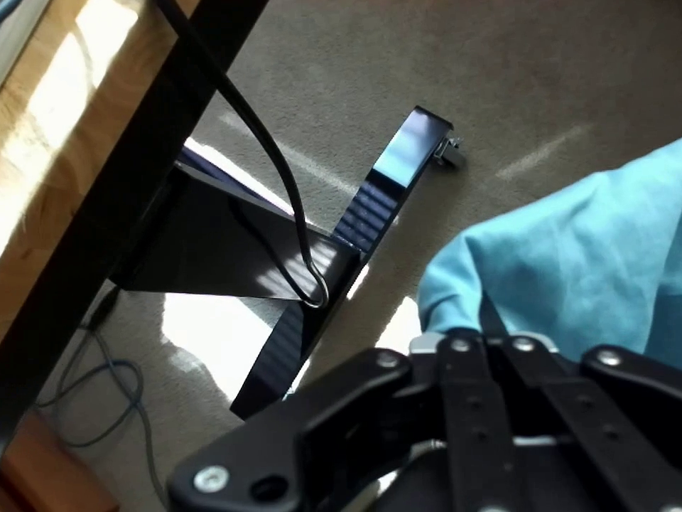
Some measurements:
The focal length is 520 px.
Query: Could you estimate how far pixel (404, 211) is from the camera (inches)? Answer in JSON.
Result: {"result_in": 38}
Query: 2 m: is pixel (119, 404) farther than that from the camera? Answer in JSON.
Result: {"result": false}
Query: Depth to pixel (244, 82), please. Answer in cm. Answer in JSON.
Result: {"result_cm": 110}
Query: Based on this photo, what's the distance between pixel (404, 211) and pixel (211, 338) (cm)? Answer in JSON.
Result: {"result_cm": 47}
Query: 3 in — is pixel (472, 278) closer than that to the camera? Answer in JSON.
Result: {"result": false}
